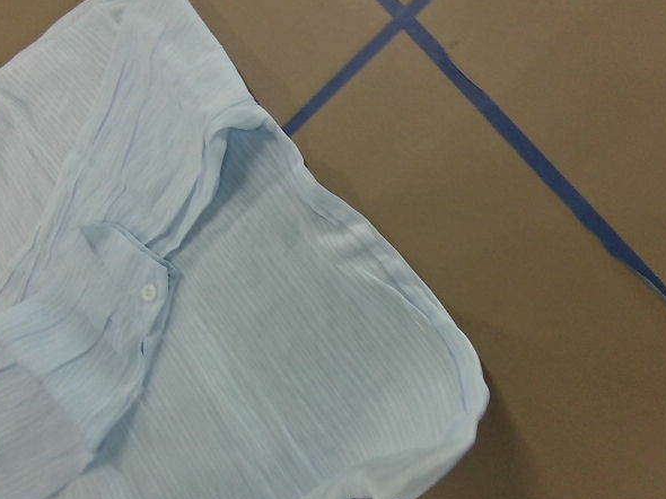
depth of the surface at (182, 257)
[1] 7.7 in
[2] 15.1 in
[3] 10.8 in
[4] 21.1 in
2

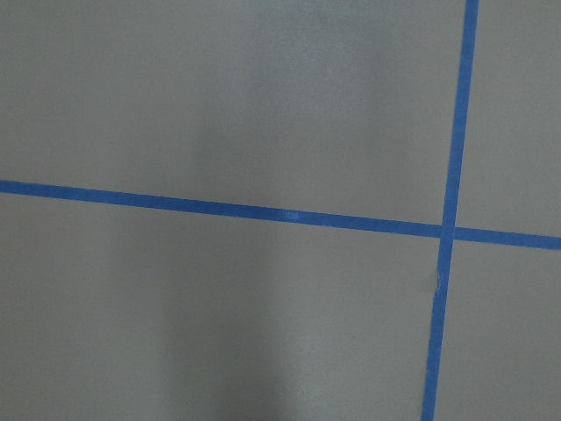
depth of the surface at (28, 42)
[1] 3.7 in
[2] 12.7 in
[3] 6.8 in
2

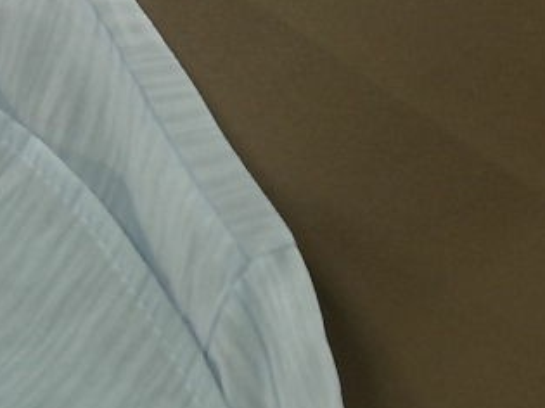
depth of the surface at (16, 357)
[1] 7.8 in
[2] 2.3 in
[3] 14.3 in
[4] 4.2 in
1

